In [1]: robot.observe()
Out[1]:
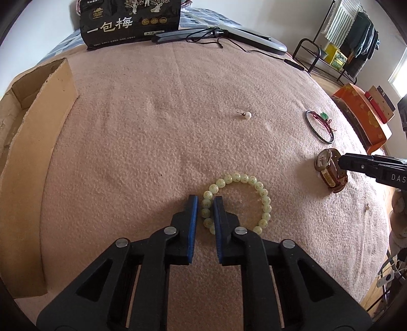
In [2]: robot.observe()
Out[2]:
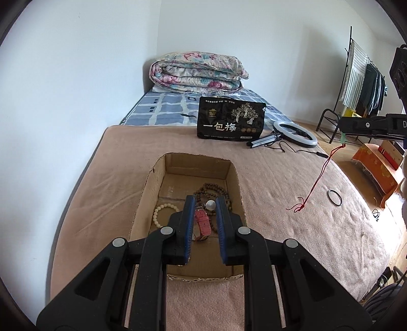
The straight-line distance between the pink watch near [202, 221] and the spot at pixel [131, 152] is 12.7 inches.
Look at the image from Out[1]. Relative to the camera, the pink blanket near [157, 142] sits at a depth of 5.5 inches.
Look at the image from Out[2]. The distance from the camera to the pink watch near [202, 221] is 9.2 inches.
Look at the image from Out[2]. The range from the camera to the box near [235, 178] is 12.7 inches.
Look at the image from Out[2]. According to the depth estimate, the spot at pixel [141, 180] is 14.1 inches from the camera.
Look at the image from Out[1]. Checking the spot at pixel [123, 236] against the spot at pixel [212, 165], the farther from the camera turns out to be the spot at pixel [212, 165].
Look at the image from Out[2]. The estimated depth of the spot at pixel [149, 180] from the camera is 11.4 inches.
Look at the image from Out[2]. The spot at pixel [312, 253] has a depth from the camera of 9.2 inches.
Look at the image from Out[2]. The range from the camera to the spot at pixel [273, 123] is 31.4 inches.
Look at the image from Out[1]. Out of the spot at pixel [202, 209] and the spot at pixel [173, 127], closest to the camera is the spot at pixel [202, 209].
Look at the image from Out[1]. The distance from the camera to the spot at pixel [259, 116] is 7.2 inches.
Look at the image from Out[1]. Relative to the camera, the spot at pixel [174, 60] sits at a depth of 8.8 inches.
